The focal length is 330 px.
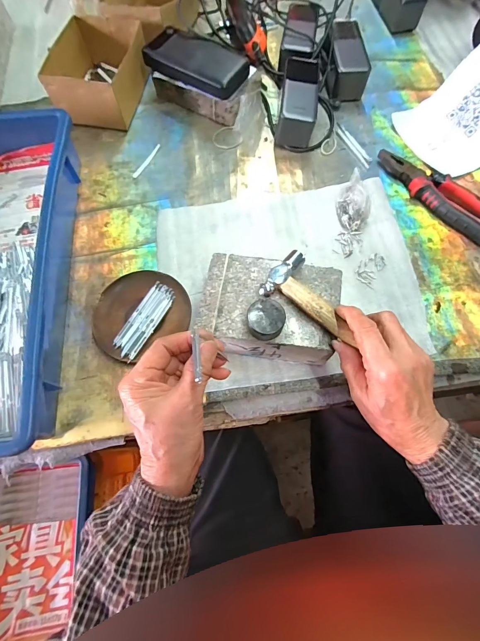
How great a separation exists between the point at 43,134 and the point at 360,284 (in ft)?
1.541

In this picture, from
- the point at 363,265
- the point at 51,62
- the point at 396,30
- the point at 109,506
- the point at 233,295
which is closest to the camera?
the point at 109,506

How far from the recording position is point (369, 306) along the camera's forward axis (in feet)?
1.366

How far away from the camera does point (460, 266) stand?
1.440 feet

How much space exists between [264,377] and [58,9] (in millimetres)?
804

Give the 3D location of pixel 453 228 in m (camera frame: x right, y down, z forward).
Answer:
(0.299, -0.128, 0.455)

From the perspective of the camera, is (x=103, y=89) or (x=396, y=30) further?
(x=396, y=30)

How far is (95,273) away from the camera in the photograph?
433 millimetres

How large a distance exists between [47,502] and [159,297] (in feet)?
1.488

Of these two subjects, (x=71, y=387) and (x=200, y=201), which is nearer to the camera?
(x=71, y=387)

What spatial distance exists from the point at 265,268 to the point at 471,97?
456mm

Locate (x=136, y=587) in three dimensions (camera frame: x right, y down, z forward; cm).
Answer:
(-6.8, 17.5, 21.4)

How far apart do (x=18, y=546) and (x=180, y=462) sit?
534mm

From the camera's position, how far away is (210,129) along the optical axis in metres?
0.521

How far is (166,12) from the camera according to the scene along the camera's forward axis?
0.511m

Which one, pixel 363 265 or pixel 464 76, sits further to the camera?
pixel 464 76

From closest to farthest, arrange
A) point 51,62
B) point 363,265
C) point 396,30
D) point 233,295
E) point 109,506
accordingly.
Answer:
point 109,506, point 233,295, point 363,265, point 51,62, point 396,30

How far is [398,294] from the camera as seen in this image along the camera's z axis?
1.376 ft

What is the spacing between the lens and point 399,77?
584mm

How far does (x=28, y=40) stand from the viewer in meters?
0.580

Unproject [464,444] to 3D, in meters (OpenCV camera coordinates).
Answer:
(0.189, 0.104, 0.274)

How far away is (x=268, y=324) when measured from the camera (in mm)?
317

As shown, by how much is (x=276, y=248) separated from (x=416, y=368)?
0.239m
